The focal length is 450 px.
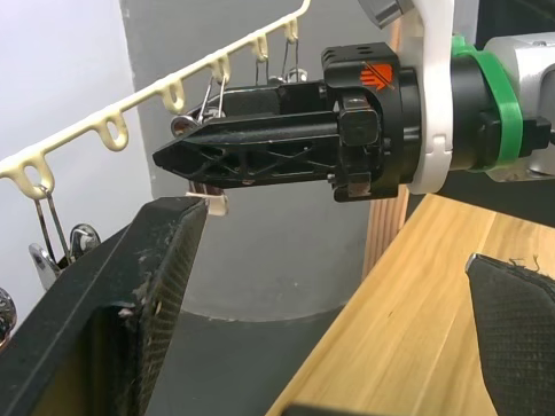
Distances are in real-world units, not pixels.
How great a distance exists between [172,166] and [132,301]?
12.0 cm

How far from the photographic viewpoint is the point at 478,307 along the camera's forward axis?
10.0 cm

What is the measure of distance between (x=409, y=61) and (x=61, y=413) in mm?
161

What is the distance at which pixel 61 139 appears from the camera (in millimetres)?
130

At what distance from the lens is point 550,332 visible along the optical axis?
72 mm

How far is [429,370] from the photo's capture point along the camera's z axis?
0.343m

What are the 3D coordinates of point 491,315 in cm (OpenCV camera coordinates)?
(4.6, 2.3, 9.3)

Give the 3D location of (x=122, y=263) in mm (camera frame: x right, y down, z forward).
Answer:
(-24, 9, 72)

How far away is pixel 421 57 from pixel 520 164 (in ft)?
0.223

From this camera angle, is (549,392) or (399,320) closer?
(549,392)

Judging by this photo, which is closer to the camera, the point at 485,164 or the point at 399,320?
the point at 485,164

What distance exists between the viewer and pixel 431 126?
168 millimetres

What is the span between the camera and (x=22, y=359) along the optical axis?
0.062 metres

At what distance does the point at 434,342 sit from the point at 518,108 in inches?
9.72

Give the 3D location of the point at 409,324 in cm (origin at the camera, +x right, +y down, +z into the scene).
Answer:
(11.4, 10.1, 38.2)

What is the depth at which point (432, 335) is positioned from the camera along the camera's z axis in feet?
1.207

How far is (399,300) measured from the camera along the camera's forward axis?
407mm

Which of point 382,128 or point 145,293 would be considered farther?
point 382,128

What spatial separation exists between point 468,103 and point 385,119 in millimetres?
34

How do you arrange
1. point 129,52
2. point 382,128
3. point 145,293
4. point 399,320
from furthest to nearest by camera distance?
point 129,52
point 399,320
point 382,128
point 145,293

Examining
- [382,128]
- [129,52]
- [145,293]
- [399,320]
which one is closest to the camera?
[145,293]

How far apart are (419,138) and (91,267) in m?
0.136

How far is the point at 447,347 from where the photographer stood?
355mm
